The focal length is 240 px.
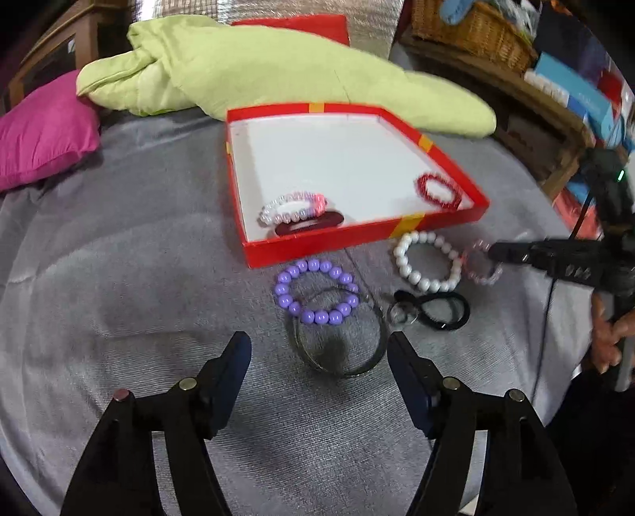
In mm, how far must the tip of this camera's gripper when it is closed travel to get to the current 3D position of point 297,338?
23

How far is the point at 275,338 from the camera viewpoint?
14.7 cm

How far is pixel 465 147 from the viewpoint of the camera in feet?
1.272

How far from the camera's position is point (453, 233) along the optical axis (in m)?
0.220

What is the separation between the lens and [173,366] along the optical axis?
4.89 inches

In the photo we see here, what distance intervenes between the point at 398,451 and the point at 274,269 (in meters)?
0.152

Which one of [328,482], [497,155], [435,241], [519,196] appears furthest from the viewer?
[497,155]

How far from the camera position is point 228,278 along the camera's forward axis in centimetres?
16.8

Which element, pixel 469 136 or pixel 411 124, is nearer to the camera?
pixel 411 124

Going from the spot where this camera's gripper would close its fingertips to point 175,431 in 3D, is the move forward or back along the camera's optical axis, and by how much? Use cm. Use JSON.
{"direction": "back", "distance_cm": 7.9}

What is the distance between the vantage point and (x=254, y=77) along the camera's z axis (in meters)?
0.257

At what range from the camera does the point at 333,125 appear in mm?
316

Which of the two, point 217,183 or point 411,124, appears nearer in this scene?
point 217,183

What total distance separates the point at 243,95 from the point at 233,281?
289 millimetres

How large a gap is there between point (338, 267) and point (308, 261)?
2.2 cm

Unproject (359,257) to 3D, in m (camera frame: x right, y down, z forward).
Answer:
(0.033, -0.012, 0.191)

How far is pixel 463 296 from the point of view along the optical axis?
178 millimetres

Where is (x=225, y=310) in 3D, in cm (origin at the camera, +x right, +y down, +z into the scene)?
(-6.1, 2.6, 15.3)

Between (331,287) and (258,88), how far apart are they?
312 mm

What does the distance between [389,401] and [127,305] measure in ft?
0.646

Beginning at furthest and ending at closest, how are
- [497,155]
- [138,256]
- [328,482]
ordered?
[497,155] > [138,256] > [328,482]

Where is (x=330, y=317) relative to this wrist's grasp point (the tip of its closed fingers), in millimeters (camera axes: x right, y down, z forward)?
(9, -6, 23)

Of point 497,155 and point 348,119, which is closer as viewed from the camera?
point 348,119

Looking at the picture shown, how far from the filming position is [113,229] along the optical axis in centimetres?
17.9

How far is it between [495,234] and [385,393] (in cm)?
23.2

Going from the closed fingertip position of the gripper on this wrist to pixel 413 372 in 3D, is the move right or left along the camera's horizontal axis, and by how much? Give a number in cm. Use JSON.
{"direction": "right", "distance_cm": 3.6}

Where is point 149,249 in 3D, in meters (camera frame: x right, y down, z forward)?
(-0.143, -0.020, 0.172)
